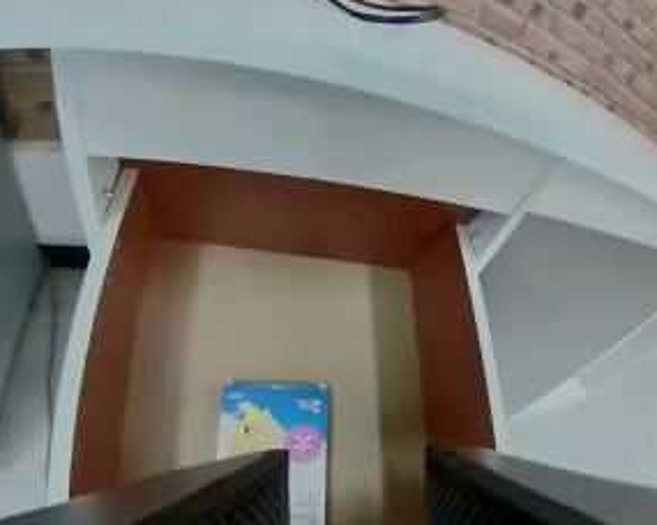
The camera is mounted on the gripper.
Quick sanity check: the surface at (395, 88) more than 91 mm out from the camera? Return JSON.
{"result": true}
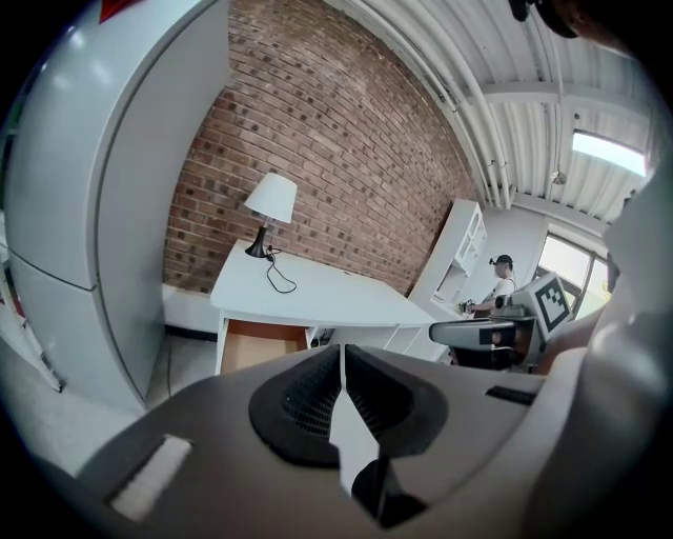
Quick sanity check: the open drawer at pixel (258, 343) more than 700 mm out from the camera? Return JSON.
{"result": false}
